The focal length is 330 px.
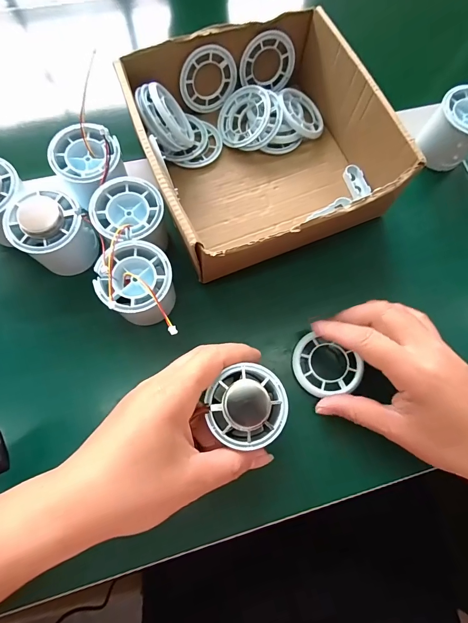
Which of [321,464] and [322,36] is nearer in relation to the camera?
[321,464]

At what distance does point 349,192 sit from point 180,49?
0.654ft

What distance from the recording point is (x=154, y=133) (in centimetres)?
28.3

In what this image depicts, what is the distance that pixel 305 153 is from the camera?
0.336m

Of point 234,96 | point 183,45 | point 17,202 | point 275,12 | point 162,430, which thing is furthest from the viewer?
point 275,12

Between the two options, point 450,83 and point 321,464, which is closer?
point 321,464

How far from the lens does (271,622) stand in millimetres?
430

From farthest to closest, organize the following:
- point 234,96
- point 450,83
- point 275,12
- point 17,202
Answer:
point 275,12 > point 450,83 > point 234,96 > point 17,202

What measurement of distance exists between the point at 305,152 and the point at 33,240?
0.862 ft

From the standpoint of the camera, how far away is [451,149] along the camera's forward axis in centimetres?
31.5

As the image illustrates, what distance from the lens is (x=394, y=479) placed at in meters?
0.245

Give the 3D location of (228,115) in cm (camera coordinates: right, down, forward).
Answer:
(-0.6, -19.6, 33.3)

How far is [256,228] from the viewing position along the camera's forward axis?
12.19 inches

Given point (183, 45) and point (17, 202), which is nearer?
point (17, 202)

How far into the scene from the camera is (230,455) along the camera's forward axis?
0.703 ft

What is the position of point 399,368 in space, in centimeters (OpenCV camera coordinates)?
(10.9, 3.7, 21.9)

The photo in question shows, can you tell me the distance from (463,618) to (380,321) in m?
1.004

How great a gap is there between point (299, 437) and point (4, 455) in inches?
8.26

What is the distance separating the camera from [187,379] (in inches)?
8.10

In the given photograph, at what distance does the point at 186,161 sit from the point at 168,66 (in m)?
0.080

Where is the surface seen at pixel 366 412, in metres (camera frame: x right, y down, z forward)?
(0.096, 0.074, 0.242)

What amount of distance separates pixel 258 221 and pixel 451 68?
750 mm

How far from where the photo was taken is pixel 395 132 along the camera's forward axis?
266mm
